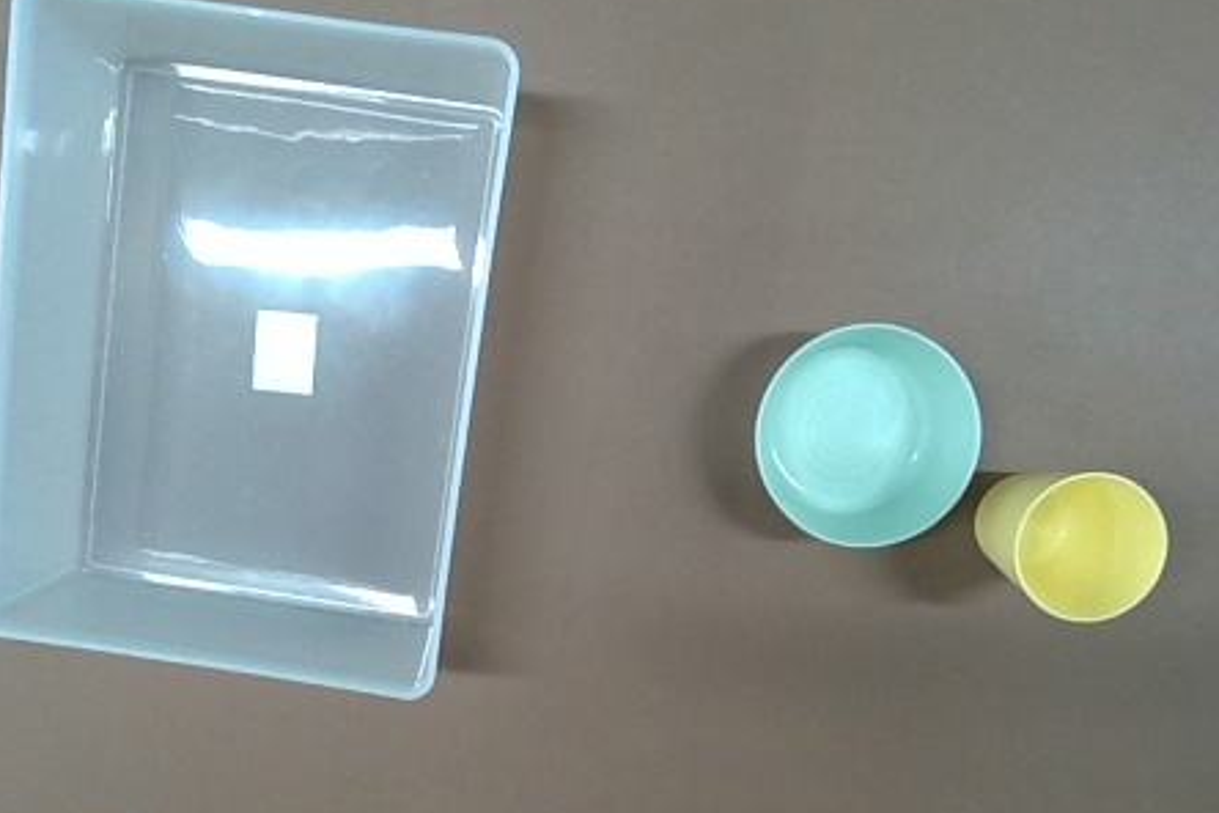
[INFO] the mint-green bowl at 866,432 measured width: 11.9cm.
